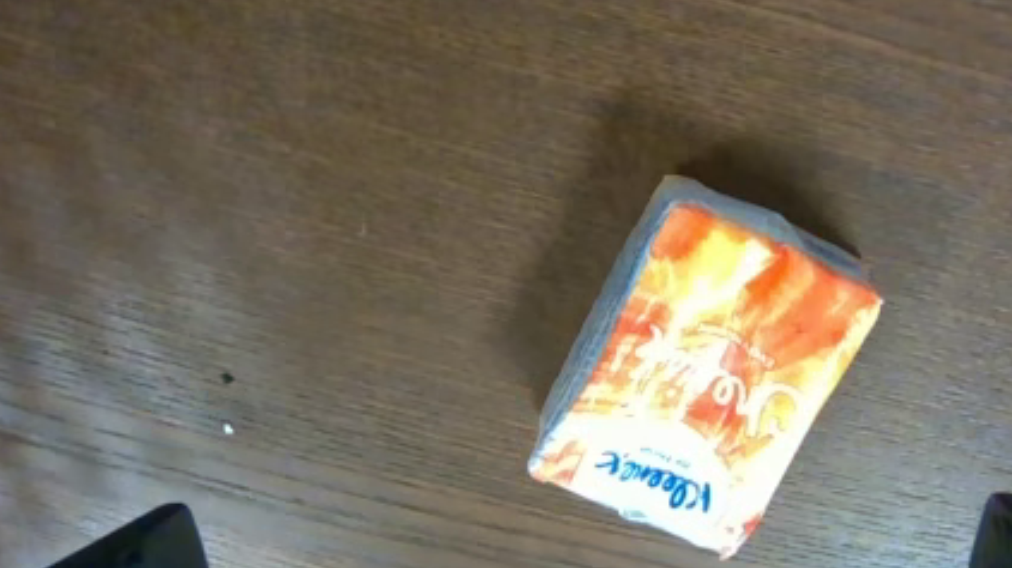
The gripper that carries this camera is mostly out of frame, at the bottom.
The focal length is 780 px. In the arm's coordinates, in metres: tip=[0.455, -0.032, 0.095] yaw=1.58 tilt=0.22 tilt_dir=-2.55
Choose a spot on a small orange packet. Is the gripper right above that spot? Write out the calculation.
Small orange packet: at (732, 315)
Where the gripper would land: (633, 329)
Error right in the picture ≈ 0.021 m
Error up in the picture ≈ 0.005 m
Picture right, in the arm's axes = (cos(yaw), sin(yaw)) = (cos(1.58), sin(1.58)) = (-0.009, 1.000)
Picture up, in the arm's axes = (-sin(yaw), cos(yaw)) = (-1.000, -0.009)
Move = error right × picture right + error up × picture up = 0.021 × (-0.009, 1.000) + 0.005 × (-1.000, -0.009) = (-0.005, 0.021) m
Goal = tip + move = (0.455, -0.032) + (-0.005, 0.021) = (0.450, -0.011) m
Distance to move = √((-0.005)² + 0.021²) = 0.022 m
Lined up (within 0.02 m)? 0.022 ≥ 0.02, so no
